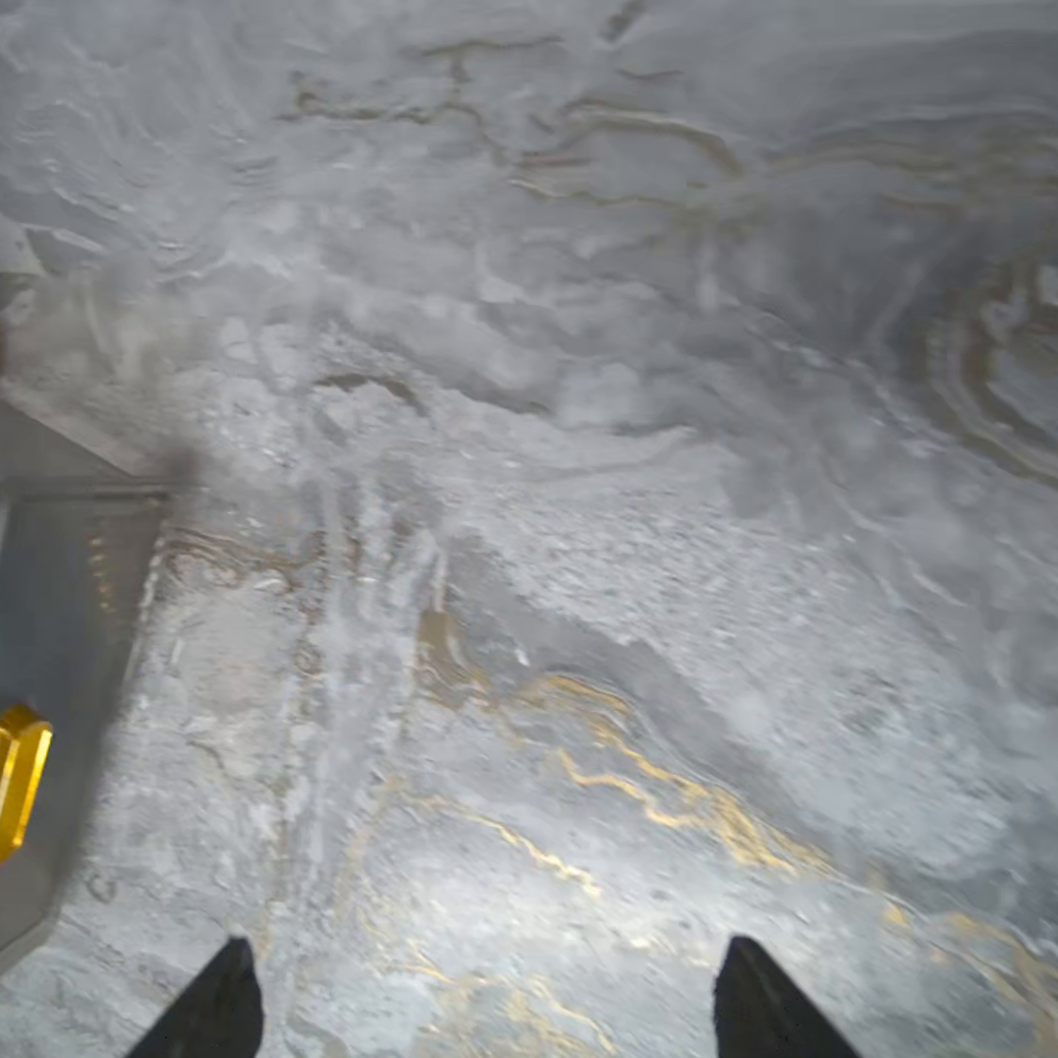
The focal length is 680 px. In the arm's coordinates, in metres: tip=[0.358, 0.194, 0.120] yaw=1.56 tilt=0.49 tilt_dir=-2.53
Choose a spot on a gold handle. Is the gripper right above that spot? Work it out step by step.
Gold handle: pixel (18, 743)
Where the gripper would land: (612, 752)
Error right in the picture ≈ -0.171 m
Error up in the picture ≈ 0.000 m
Picture right, in the arm's axes = (cos(yaw), sin(yaw)) = (cos(1.56), sin(1.56)) = (0.011, 1.000)
Picture up, in the arm's axes = (-sin(yaw), cos(yaw)) = (-1.000, 0.011)
Move = error right · picture right + error up · picture up = -0.171 · (0.011, 1.000) + 0.000 · (-1.000, 0.011) = (-0.002, -0.171) m
Goal = tip + move = (0.358, 0.194) + (-0.002, -0.171) = (0.356, 0.023) m
Length of the move = √((-0.002)² + (-0.171)²) = 0.171 m
Lined up (within 0.02 m)? 0.171 ≥ 0.02, so no
